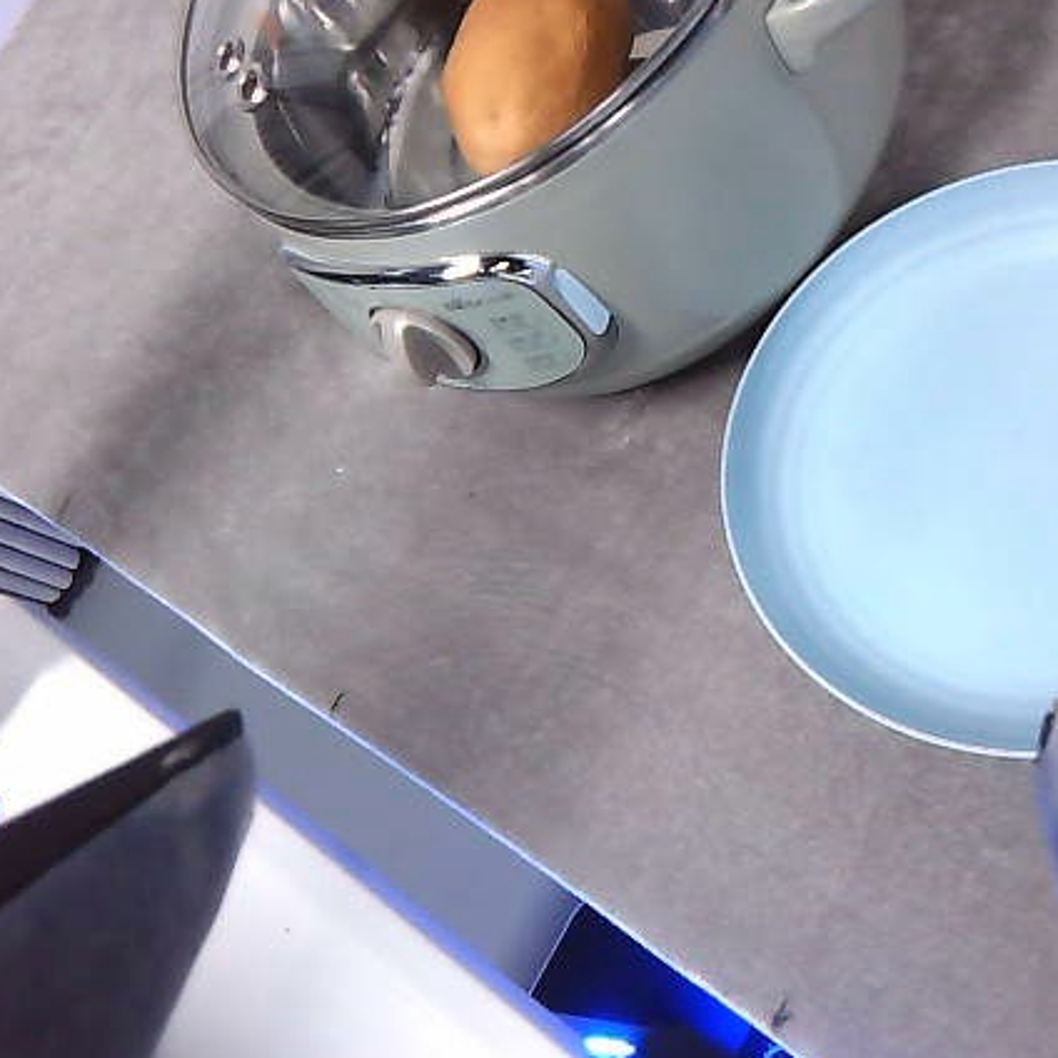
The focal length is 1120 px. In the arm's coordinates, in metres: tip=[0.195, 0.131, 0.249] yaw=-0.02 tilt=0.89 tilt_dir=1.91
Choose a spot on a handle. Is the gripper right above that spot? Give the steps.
Handle: at (804, 23)
Spot straight below the gripper: (954, 938)
Gap right in the picture ≈ 0.000 m
Gap up in the picture ≈ 0.237 m
Picture right, in the arm's axes = (cos(yaw), sin(yaw)) = (cos(-0.02), sin(-0.02)) = (1.000, -0.020)
Picture up, in the arm's axes = (-sin(yaw), cos(yaw)) = (0.020, 1.000)
Move = gap right · picture right + gap up · picture up = 0.000 · (1.000, -0.020) + 0.237 · (0.020, 1.000) = (0.005, 0.237) m
New position = tip + move = (0.195, 0.131) + (0.005, 0.237) = (0.200, 0.368) m
Distance to move = √(0.005² + 0.237²) = 0.237 m
Lined up (within 0.02 m)? 0.237 ≥ 0.02, so no
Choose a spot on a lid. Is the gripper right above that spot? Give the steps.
Lid: at (320, 31)
Spot straight below the gripper: (954, 938)
Gap right in the picture ≈ -0.198 m
Gap up in the picture ≈ 0.335 m
Picture right, in the arm's axes = (cos(yaw), sin(yaw)) = (cos(-0.02), sin(-0.02)) = (1.000, -0.020)
Picture up, in the arm's axes = (-sin(yaw), cos(yaw)) = (0.020, 1.000)
Move = gap right · picture right + gap up · picture up = -0.198 · (1.000, -0.020) + 0.335 · (0.020, 1.000) = (-0.191, 0.339) m
New position = tip + move = (0.195, 0.131) + (-0.191, 0.339) = (0.004, 0.470) m
Distance to move = √((-0.191)² + 0.339²) = 0.389 m
Lined up (within 0.02 m)? 0.389 ≥ 0.02, so no
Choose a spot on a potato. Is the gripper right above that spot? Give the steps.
Potato: at (537, 56)
Spot straight below the gripper: (954, 938)
Gap right in the picture ≈ -0.098 m
Gap up in the picture ≈ 0.283 m
Picture right, in the arm's axes = (cos(yaw), sin(yaw)) = (cos(-0.02), sin(-0.02)) = (1.000, -0.020)
Picture up, in the arm's axes = (-sin(yaw), cos(yaw)) = (0.020, 1.000)
Move = gap right · picture right + gap up · picture up = -0.098 · (1.000, -0.020) + 0.283 · (0.020, 1.000) = (-0.092, 0.285) m
New position = tip + move = (0.195, 0.131) + (-0.092, 0.285) = (0.103, 0.416) m
Distance to move = √((-0.092)² + 0.285²) = 0.299 m
Lined up (within 0.02 m)? 0.299 ≥ 0.02, so no
